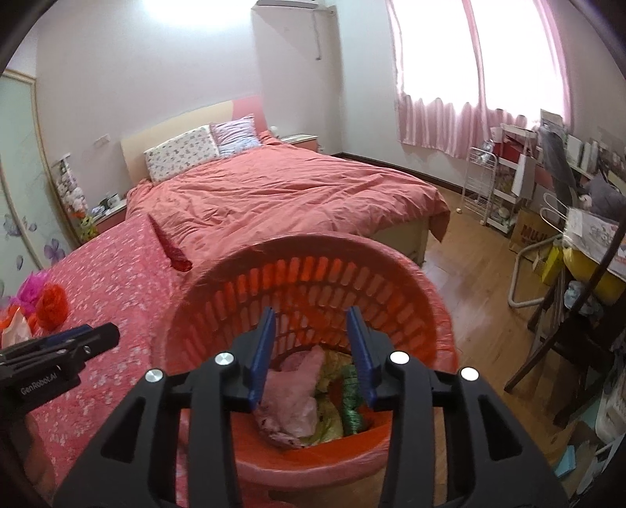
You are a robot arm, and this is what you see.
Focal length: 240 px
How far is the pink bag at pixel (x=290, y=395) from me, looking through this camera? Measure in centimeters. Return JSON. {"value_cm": 29.4}
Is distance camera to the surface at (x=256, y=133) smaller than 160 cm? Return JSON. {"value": false}
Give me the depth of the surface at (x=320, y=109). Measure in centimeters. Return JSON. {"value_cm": 261.3}
